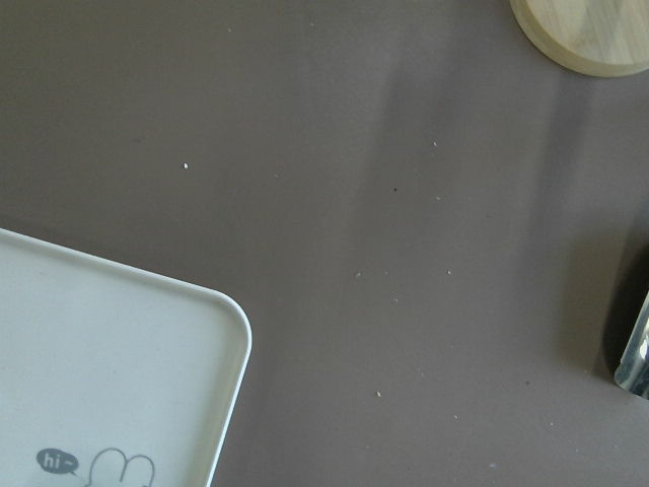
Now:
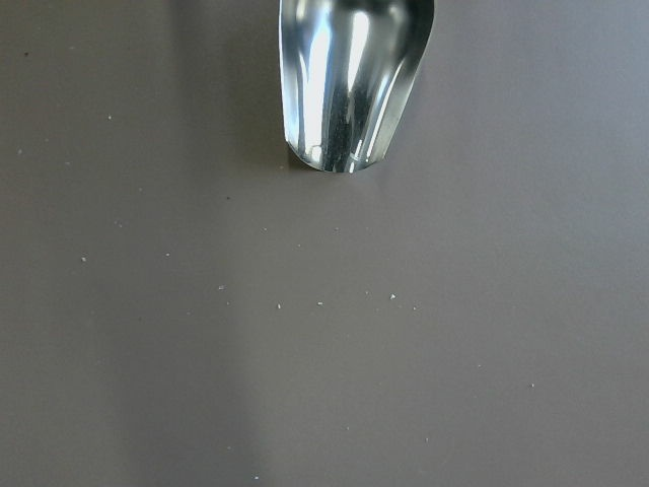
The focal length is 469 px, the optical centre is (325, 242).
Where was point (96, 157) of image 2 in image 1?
[424, 304]
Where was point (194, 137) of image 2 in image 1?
[517, 316]
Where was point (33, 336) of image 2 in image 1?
[306, 450]
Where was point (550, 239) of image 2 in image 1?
out of view
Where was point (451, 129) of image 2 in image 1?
out of view
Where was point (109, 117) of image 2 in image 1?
[447, 271]
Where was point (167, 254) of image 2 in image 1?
[455, 416]
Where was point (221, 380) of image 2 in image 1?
out of view
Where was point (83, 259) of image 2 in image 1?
[378, 393]
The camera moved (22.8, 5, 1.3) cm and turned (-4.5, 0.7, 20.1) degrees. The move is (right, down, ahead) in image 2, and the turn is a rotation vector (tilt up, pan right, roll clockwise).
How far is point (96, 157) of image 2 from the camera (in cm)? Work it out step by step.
Match in image 1: (424, 304)
Lens distortion: small
Without the rotation = (424, 304) rotated by (4.5, -0.7, -20.1) degrees = (427, 231)
Parallax in x = 427 - 96 = 331 px
Pixels from centre = 427 - 325 = 102 px
Depth = (focal length × move right - pixels from centre × move ahead) / parallax = (469 × 22.8 - 102 × 1.3) / 331 = (10693.2 - 132.6) / 331 = 10560.6 / 331 = 31.9 cm
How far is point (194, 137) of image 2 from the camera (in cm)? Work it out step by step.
Match in image 1: (517, 316)
Lens distortion: small
Without the rotation = (517, 316) rotated by (4.5, -0.7, -20.1) degrees = (517, 210)
Parallax in x = 517 - 194 = 323 px
Pixels from centre = 517 - 325 = 192 px
Depth = (focal length × move right - pixels from centre × move ahead) / parallax = (469 × 22.8 - 192 × 1.3) / 323 = (10693.2 - 249.6) / 323 = 10443.6 / 323 = 32.3 cm
